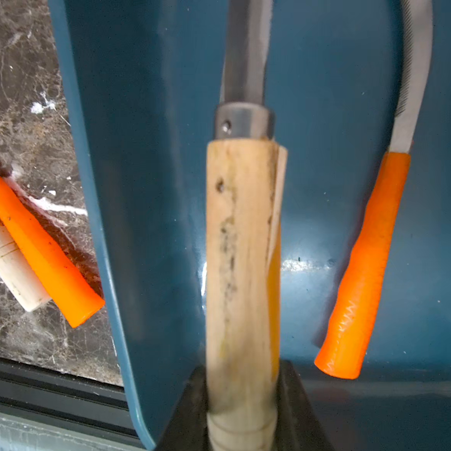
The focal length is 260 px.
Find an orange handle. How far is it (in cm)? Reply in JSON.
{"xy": [340, 358], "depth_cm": 17.8}
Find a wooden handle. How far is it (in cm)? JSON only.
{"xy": [245, 165], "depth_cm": 6.5}
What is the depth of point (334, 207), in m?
0.173
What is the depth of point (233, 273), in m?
0.069
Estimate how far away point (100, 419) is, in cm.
25.1
